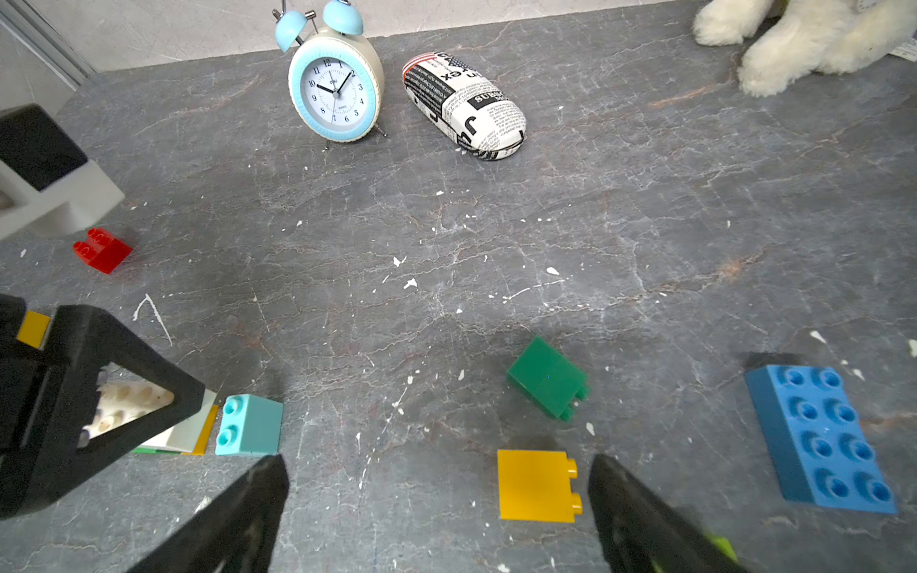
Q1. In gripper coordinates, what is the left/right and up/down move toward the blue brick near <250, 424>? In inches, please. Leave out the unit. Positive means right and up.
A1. [-4.7, -2.8]

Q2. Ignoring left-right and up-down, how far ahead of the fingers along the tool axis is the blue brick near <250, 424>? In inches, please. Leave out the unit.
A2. 3.1

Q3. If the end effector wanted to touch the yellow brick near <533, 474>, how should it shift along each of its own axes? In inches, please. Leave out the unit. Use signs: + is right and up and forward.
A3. [+2.0, -3.1, +2.1]

